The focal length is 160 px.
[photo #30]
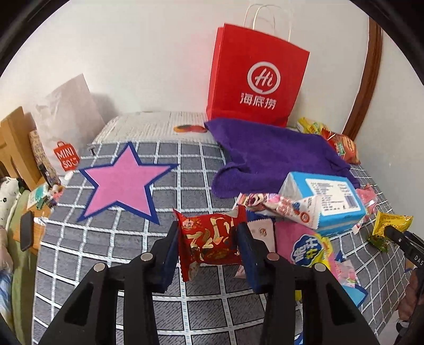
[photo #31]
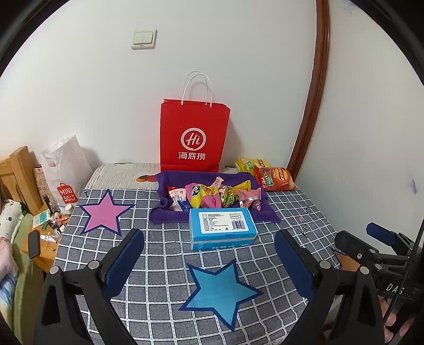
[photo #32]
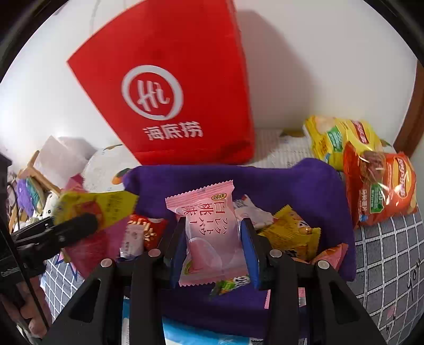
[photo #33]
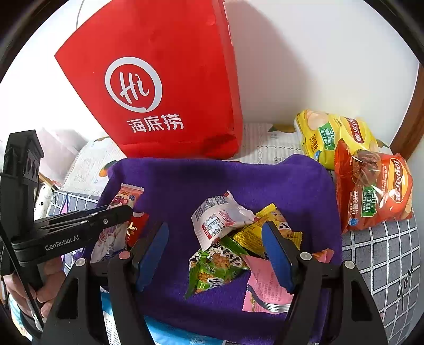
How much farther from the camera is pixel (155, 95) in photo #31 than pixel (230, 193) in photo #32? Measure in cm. 39.8 centimetres.
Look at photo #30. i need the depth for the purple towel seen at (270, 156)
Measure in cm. 33.6 centimetres.
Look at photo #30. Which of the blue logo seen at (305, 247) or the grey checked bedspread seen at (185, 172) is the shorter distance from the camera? The blue logo.
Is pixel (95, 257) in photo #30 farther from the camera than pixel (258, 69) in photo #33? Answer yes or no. No.
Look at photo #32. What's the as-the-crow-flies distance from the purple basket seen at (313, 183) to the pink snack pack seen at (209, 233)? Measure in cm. 16.7 centimetres.
